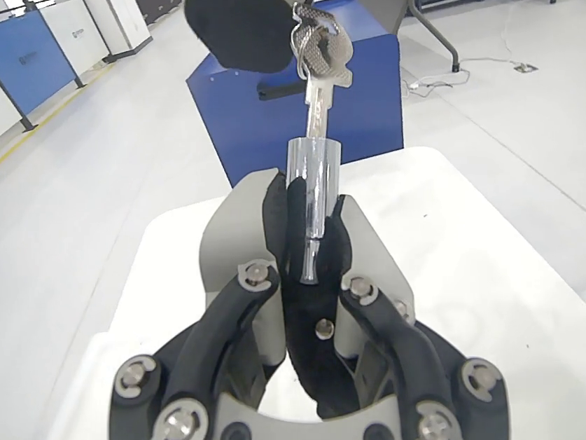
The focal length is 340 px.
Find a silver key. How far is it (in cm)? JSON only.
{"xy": [322, 47], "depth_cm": 12.3}
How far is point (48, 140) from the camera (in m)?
3.150
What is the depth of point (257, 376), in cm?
8.7
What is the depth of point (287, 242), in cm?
10.8
